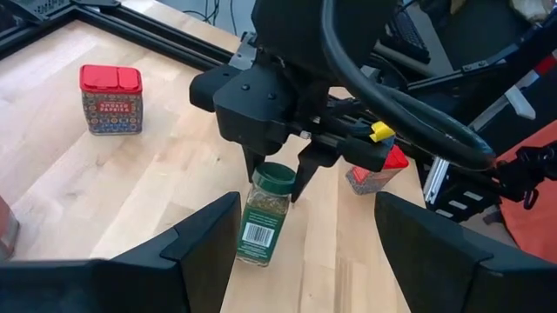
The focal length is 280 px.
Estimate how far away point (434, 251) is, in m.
0.071
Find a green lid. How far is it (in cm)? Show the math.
Position in the image: (273, 177)
Opposite edges: (254, 172), (293, 183)
Size in the image = sqrt((293 - 254)^2 + (183 - 172)^2) = 41 px
True size ≈ 3.9 cm
Depth = focal length * true size / size in the image = 280 * 3.9 / 41 = 26.6 cm
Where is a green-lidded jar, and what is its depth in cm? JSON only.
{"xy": [267, 203], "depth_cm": 27.5}
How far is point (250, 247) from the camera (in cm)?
29.7
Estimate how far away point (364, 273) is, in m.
0.391
